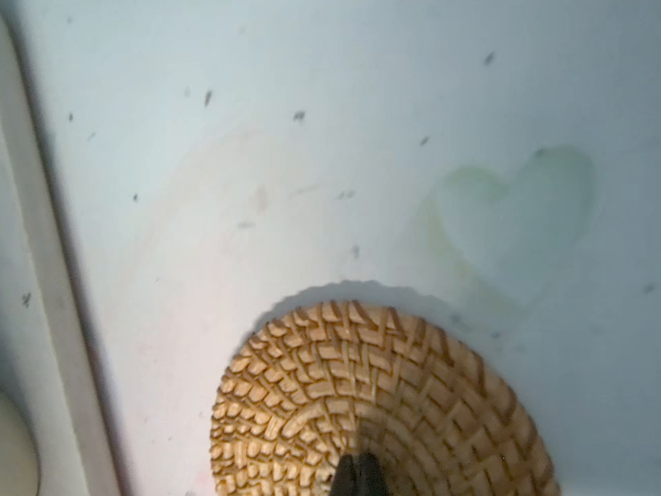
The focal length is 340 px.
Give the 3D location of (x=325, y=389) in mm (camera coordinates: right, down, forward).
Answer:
(-1, 39, 97)

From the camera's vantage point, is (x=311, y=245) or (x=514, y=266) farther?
(x=311, y=245)

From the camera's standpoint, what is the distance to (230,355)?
0.118 meters

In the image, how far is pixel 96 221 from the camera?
14.3 cm

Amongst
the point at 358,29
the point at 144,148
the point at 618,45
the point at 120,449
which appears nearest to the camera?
the point at 618,45

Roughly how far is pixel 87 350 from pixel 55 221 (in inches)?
2.08

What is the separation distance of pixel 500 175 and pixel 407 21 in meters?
0.041

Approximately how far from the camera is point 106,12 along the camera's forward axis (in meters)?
0.132

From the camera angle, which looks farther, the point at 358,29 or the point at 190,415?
the point at 190,415

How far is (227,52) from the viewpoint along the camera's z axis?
0.110 m

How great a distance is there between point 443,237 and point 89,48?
14.3 centimetres

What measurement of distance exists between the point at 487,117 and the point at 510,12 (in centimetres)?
2.0

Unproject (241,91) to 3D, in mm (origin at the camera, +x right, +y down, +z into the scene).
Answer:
(-26, -43, 108)

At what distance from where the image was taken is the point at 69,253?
0.153m

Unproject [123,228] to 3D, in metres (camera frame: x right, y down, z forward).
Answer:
(-0.078, -0.006, 0.137)

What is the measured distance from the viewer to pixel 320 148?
97 mm

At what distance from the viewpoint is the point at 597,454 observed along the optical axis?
0.237 ft

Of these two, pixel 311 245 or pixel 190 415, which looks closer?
pixel 311 245

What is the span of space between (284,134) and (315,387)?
0.069 metres

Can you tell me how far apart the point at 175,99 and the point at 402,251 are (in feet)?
0.292

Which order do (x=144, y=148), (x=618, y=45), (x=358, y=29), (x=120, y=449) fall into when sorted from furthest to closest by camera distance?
(x=120, y=449)
(x=144, y=148)
(x=358, y=29)
(x=618, y=45)

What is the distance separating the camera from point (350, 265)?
9.6cm

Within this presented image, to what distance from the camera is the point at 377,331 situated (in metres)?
0.090
